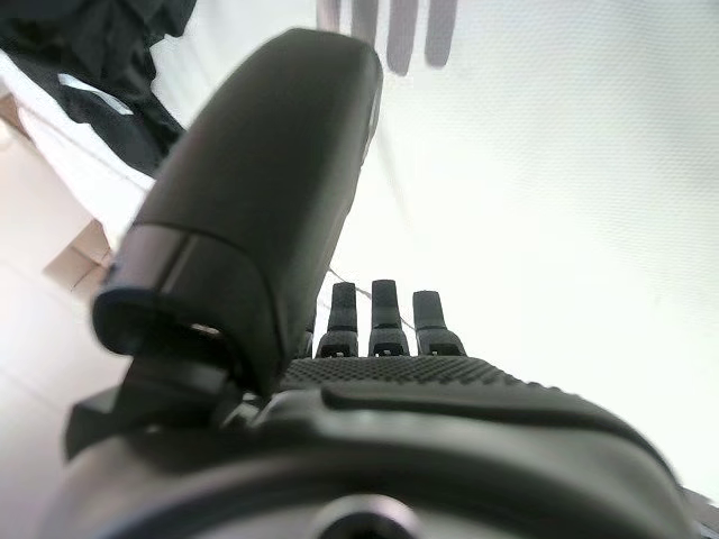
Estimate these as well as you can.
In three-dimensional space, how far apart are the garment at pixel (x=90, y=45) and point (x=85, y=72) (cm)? The Euclidean distance from the garment at pixel (x=90, y=45) to point (x=85, y=72) measures 3.3 centimetres.
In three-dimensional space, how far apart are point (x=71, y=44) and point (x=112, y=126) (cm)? The Euclidean distance from point (x=71, y=44) to point (x=112, y=126) measures 11.4 centimetres.
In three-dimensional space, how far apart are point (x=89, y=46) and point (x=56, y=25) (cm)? The Euclidean distance from point (x=89, y=46) to point (x=56, y=25) measures 3.2 centimetres.
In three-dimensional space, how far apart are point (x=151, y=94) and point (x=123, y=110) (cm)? The Euclidean distance from point (x=151, y=94) to point (x=123, y=110) measures 4.1 centimetres.
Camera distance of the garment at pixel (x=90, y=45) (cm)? The garment at pixel (x=90, y=45) is at a depth of 33.9 centimetres.
